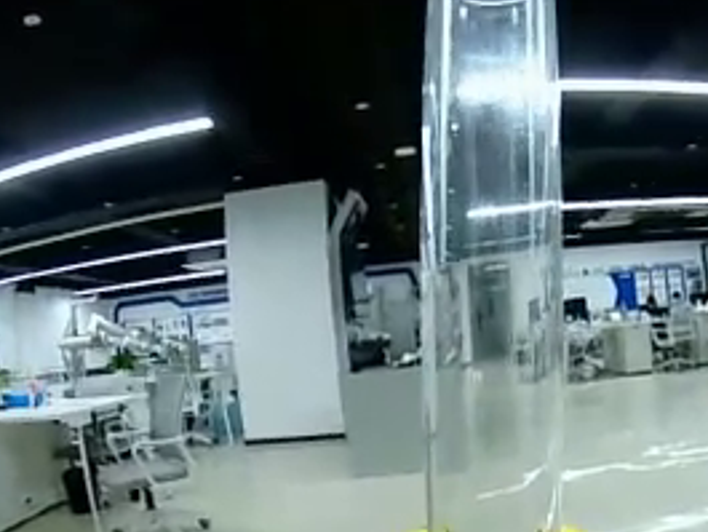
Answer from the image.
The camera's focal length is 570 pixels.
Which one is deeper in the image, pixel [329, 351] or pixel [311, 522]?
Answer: pixel [329, 351]
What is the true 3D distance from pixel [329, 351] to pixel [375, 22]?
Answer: ~2.79 metres
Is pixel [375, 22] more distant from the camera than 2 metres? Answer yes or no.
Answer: yes
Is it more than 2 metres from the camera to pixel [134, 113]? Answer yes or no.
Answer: yes
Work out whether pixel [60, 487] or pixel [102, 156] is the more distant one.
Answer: pixel [102, 156]
